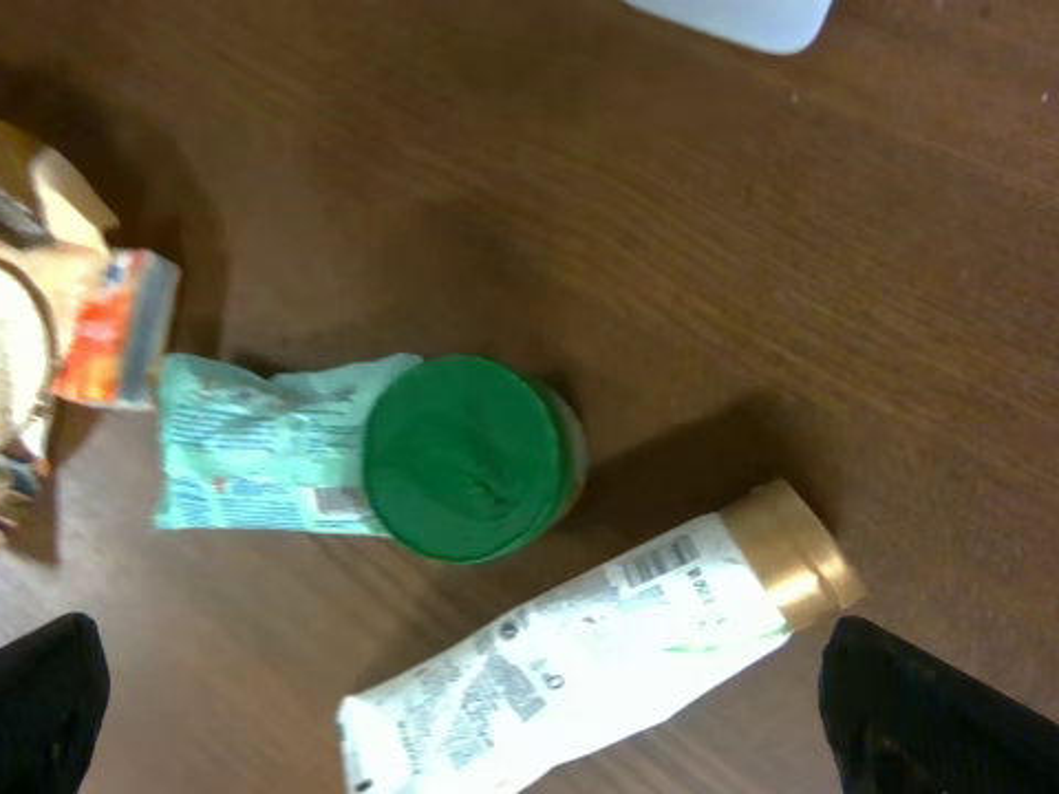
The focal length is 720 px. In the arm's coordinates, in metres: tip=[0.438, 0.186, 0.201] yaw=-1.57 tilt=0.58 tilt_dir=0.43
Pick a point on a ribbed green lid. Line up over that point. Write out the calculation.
Ribbed green lid: at (466, 462)
Where the gripper would land: (588, 527)
Offset right in the picture: about -0.031 m
Offset up in the picture: about 0.027 m
Picture right, in the arm's axes = (cos(yaw), sin(yaw)) = (cos(-1.57), sin(-1.57)) = (0.001, -1.000)
Picture up, in the arm's axes = (-sin(yaw), cos(yaw)) = (1.000, 0.001)
Move = offset right * picture right + offset up * picture up = -0.031 * (0.001, -1.000) + 0.027 * (1.000, 0.001) = (0.027, 0.031) m
Goal = tip + move = (0.438, 0.186) + (0.027, 0.031) = (0.465, 0.217) m
Length of the move = sqrt(0.027^2 + 0.031^2) = 0.041 m
Lined up before moving (within 0.02 m)? 0.041 >= 0.02, so no
